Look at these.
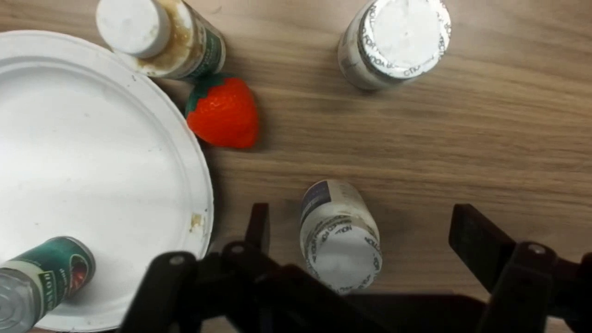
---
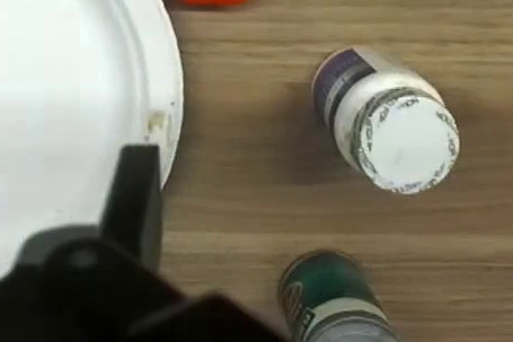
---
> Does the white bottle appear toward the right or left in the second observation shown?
right
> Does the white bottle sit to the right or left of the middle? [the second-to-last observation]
left
